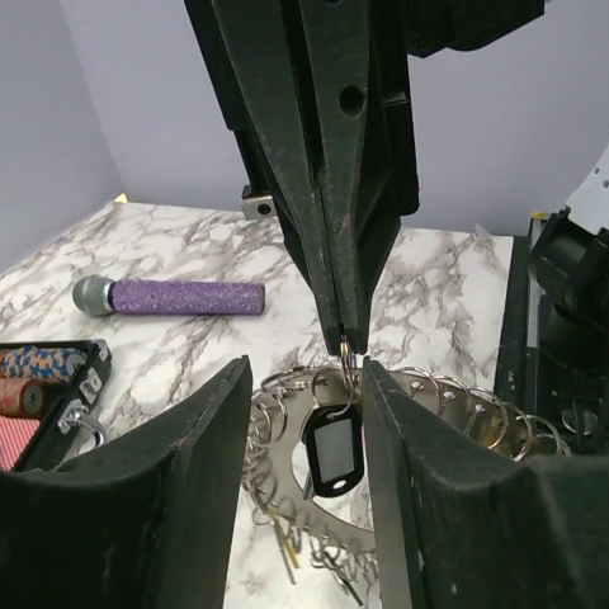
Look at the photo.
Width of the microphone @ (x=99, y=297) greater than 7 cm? No.
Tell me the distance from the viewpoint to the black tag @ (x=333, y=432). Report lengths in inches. Around 7.2 in.
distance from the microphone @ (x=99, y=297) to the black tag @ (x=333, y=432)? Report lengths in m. Around 0.505 m.
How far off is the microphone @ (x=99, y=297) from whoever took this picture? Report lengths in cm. Around 60.0 cm.
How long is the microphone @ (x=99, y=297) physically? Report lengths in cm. Around 23.6 cm.
